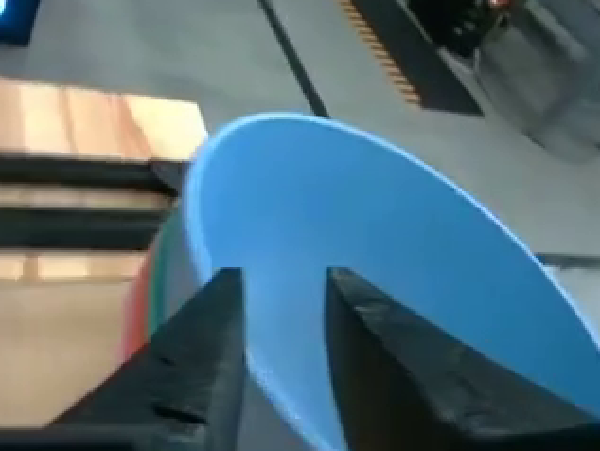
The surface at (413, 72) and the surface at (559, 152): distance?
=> 82.5 centimetres
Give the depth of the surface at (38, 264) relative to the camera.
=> 42.5 centimetres
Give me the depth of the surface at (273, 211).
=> 22.1 centimetres
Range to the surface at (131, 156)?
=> 52.3 centimetres
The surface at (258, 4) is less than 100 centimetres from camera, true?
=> No
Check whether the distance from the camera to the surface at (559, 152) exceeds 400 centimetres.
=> No
